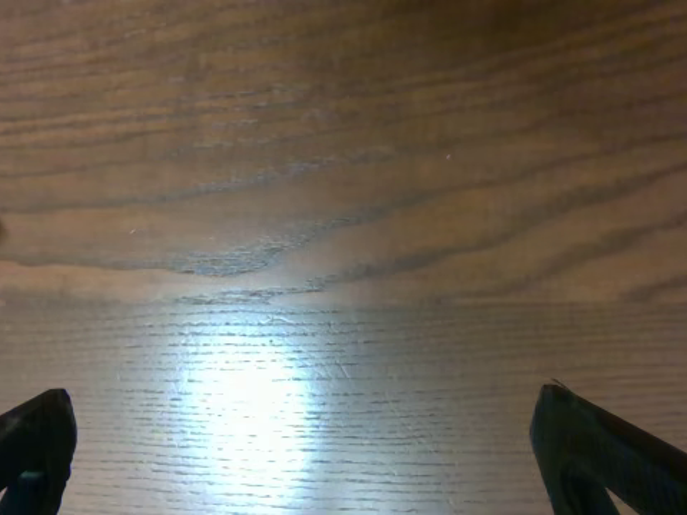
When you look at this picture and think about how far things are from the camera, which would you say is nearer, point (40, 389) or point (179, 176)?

point (179, 176)

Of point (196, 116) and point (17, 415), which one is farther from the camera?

point (196, 116)

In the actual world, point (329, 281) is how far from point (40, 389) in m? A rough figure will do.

0.16 m

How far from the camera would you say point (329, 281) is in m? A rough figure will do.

0.20 m

